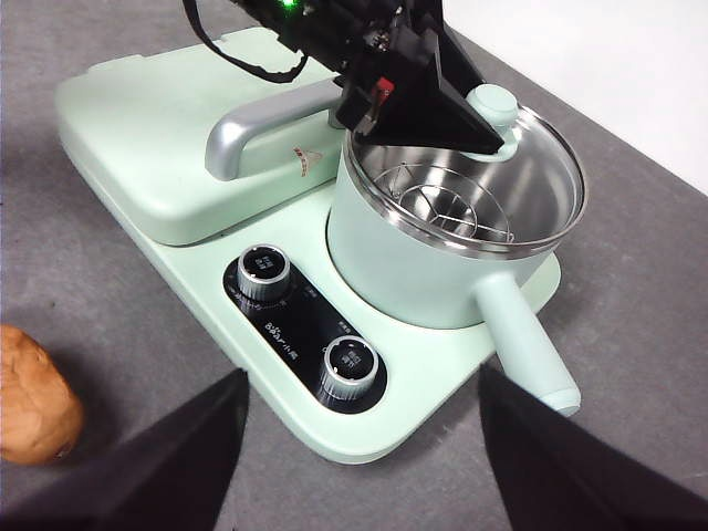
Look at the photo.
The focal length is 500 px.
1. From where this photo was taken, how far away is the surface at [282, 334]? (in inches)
12.3 inches
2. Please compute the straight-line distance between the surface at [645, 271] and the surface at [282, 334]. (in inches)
15.2 inches
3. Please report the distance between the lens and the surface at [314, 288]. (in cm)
34.0 centimetres
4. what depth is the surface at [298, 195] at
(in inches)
15.1 inches
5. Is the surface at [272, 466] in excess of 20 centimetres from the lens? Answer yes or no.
yes
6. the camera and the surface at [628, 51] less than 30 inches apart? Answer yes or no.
yes
